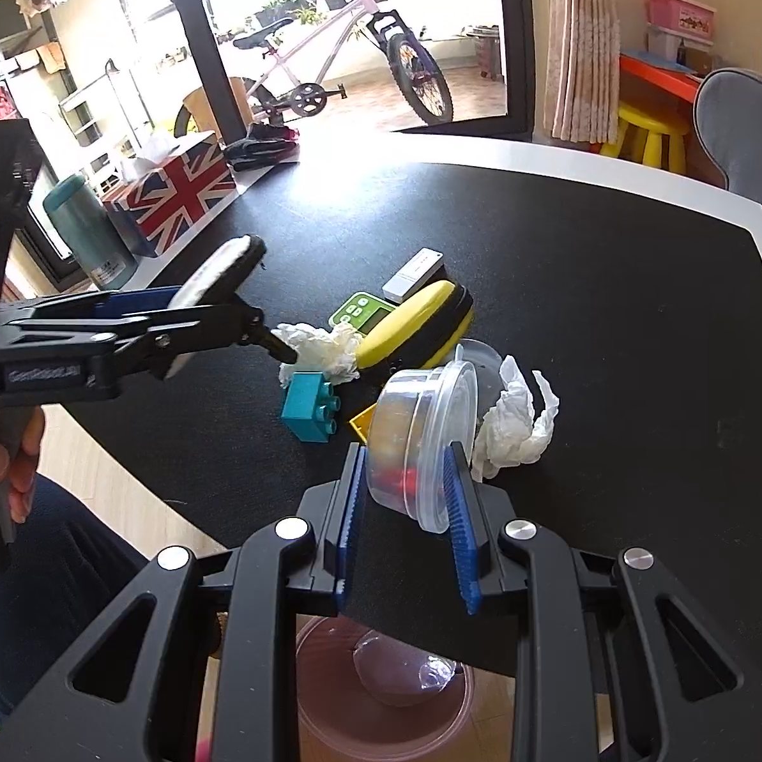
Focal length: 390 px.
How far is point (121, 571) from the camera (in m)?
0.278
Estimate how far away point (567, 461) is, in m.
0.203
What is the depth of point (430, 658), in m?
0.472
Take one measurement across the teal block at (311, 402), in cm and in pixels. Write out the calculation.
Real size ≈ 4.3 cm
Edge pixels: (304, 441), (317, 372)
Size in pixels = √((317 - 304)² + (441 - 372)²) = 70 px
